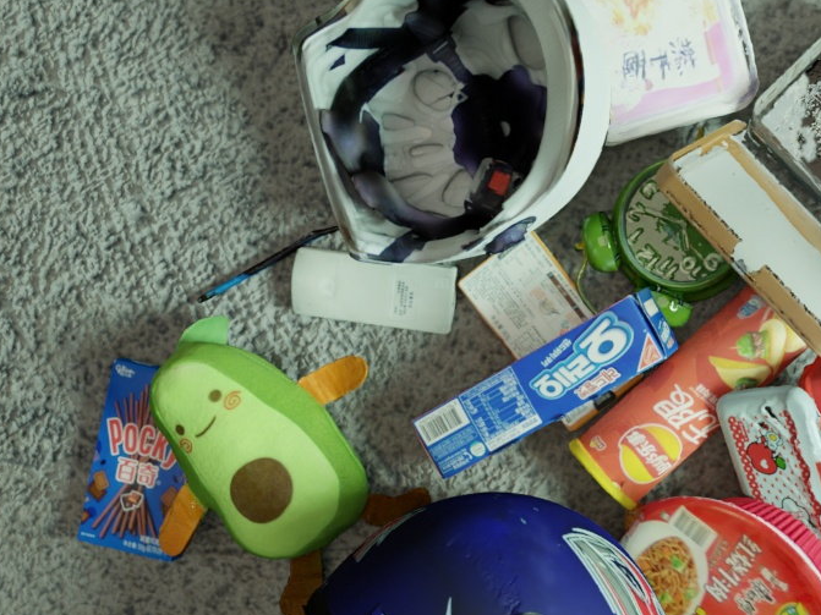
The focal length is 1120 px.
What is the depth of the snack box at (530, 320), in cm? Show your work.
Edge pixels: (480, 263), (596, 414)
Real size across the line of sight ≈ 15.3 cm
Apparent size = √((596 - 480)² + (414 - 263)²) = 190 px
Depth = focal length · real size / apparent size = 1120 · 15.3 / 190 = 90.2 cm
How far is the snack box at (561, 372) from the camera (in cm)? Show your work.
Edge pixels: (429, 456), (665, 319)
Real size across the line of sight ≈ 20.9 cm
Apparent size = √((665 - 429)² + (456 - 319)²) = 273 px
Depth = focal length · real size / apparent size = 1120 · 20.9 / 273 = 85.7 cm
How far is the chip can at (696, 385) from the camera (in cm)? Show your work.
Edge pixels: (595, 481), (775, 314)
Real size across the line of sight ≈ 18.9 cm
Apparent size = √((775 - 595)² + (481 - 314)²) = 246 px
Depth = focal length · real size / apparent size = 1120 · 18.9 / 246 = 86.0 cm
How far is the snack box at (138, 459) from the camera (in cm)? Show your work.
Edge pixels: (155, 367), (119, 550)
Real size across the line of sight ≈ 15.7 cm
Apparent size = √((155 - 119)² + (550 - 367)²) = 187 px
Depth = focal length · real size / apparent size = 1120 · 15.7 / 187 = 94.0 cm
